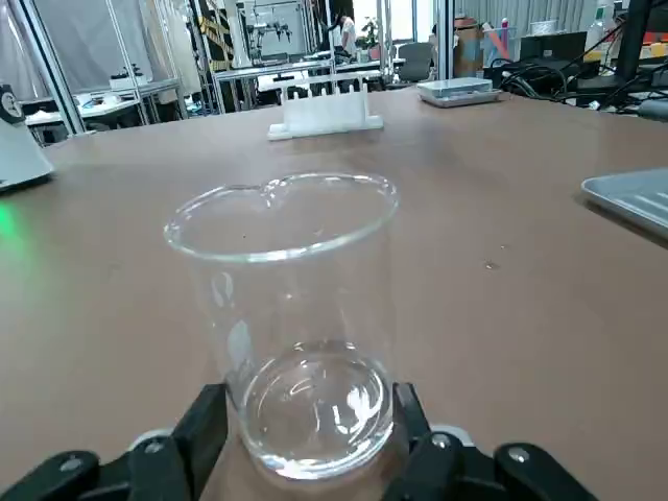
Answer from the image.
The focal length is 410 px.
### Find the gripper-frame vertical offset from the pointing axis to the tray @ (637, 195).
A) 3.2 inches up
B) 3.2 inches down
A

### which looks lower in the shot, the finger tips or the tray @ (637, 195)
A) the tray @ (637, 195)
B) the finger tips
B

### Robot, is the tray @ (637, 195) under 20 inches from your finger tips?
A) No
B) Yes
B

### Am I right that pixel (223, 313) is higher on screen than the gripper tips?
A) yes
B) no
A

